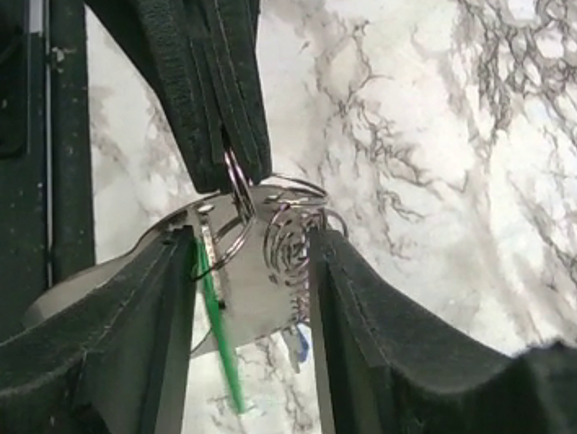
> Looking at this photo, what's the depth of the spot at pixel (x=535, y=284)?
Roughly 16.4 inches.
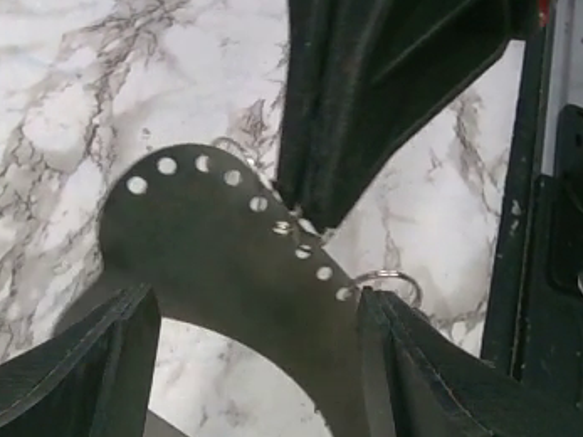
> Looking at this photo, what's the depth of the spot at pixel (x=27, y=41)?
Roughly 20.0 inches.
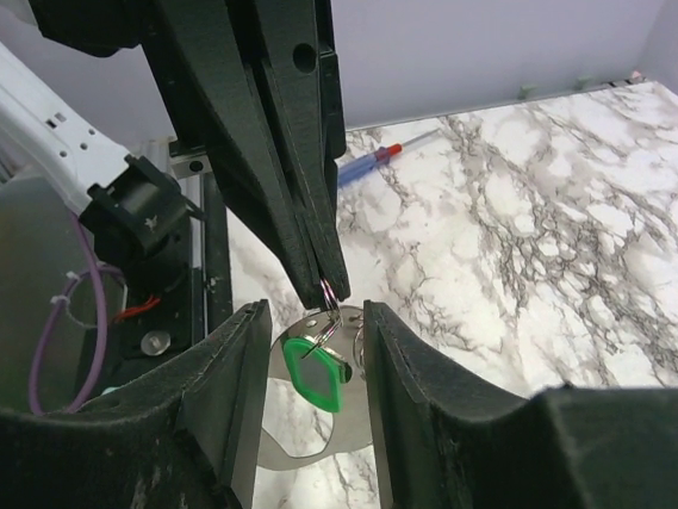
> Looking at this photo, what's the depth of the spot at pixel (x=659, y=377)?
Roughly 16.6 inches.
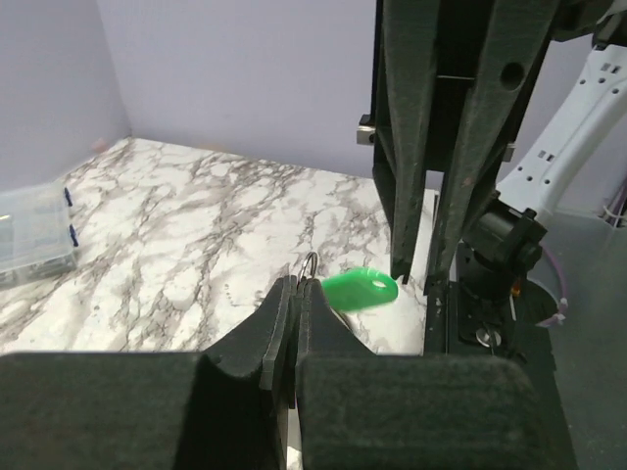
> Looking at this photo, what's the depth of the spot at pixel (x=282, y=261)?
Roughly 22.8 inches.
